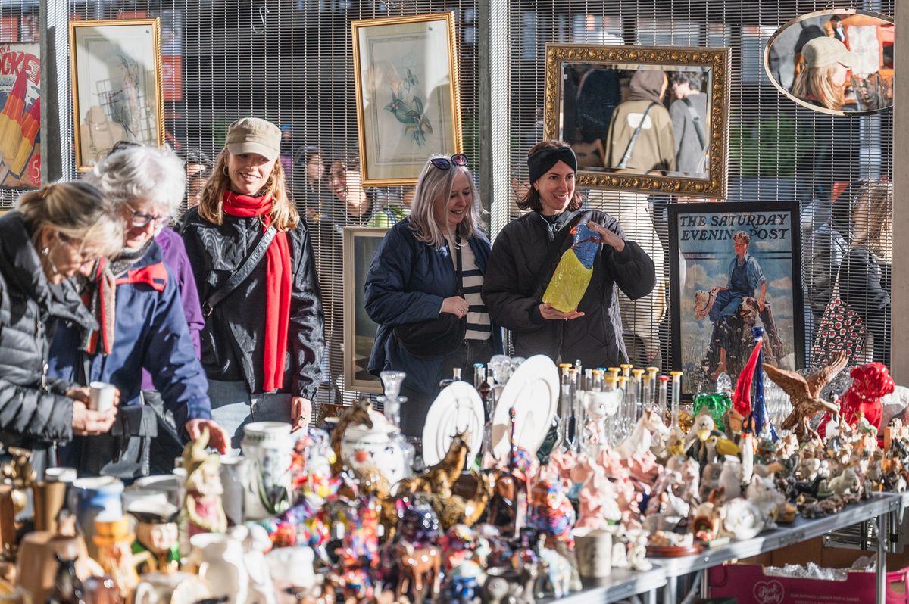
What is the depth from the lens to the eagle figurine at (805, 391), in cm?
614.5
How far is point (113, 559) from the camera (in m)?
3.48
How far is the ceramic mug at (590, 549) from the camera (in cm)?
419.9
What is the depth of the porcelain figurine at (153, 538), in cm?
362.1
